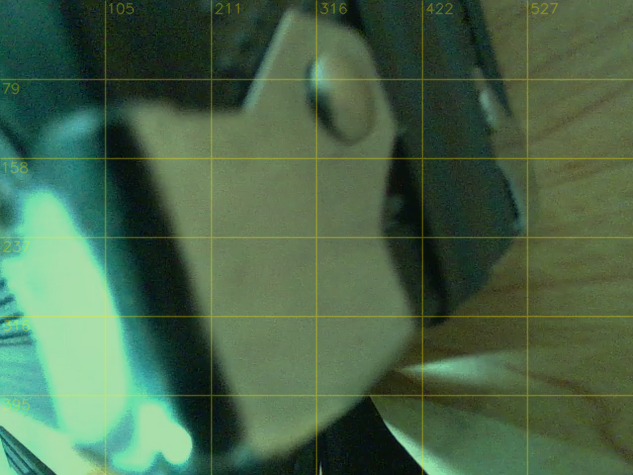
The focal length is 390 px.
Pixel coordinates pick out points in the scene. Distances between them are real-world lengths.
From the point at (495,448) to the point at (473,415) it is 0.3 in.
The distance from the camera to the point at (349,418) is 2.4 in.
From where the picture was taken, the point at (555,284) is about 2.4 in away.
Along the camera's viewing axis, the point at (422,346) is 3.2 in out.
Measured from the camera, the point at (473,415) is 3.0 in away.
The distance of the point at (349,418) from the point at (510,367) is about 1.2 in.
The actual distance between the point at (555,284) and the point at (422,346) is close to 1.1 in.
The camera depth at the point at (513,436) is 2.8 in.
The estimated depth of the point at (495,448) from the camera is 2.9 in.
